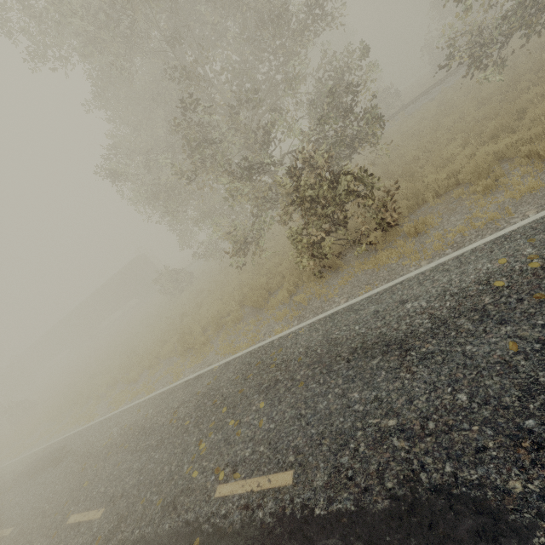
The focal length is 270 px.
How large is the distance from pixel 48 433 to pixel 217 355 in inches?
534

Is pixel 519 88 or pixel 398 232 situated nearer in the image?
pixel 398 232

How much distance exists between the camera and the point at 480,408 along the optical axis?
3047mm

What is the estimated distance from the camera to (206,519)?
416cm

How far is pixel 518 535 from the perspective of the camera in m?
2.21

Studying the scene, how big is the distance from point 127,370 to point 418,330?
15013mm

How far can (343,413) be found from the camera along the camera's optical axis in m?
4.10

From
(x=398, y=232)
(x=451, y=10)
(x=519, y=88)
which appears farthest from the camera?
(x=451, y=10)

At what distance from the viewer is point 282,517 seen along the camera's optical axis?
3.47 m

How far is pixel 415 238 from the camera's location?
23.7ft

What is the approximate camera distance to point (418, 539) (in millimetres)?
2545

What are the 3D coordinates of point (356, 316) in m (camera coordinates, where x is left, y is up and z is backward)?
(-1.81, -0.94, -5.87)

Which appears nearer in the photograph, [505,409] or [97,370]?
[505,409]

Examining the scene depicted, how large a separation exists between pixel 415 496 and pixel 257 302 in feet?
24.6

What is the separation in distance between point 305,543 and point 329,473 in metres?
0.74

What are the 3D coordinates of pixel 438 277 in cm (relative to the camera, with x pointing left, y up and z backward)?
(-319, -9, -525)

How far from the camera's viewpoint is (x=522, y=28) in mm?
9859

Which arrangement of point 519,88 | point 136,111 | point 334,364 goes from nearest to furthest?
point 334,364 → point 519,88 → point 136,111

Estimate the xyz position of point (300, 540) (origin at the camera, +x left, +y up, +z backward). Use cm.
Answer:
(-32, -309, -315)

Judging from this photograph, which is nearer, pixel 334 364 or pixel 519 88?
pixel 334 364

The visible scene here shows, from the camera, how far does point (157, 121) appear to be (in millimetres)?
14031
